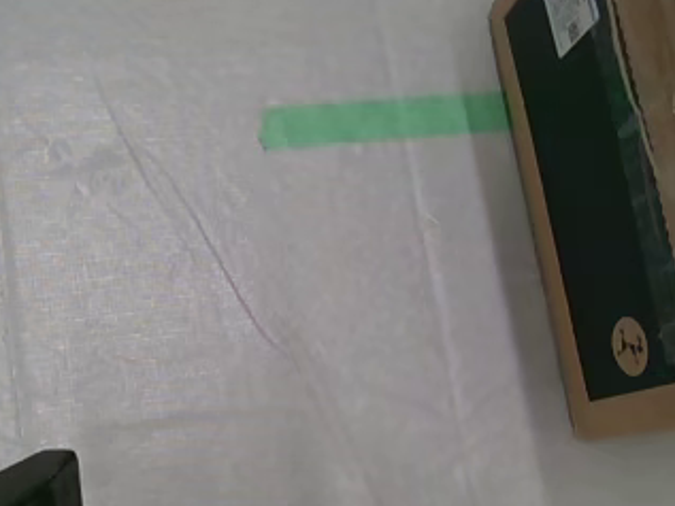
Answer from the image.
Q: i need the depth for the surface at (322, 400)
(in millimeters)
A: Roughly 328 mm.
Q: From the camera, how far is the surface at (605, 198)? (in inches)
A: Roughly 12.1 in.
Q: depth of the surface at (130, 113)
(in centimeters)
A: Roughly 34.4 cm.
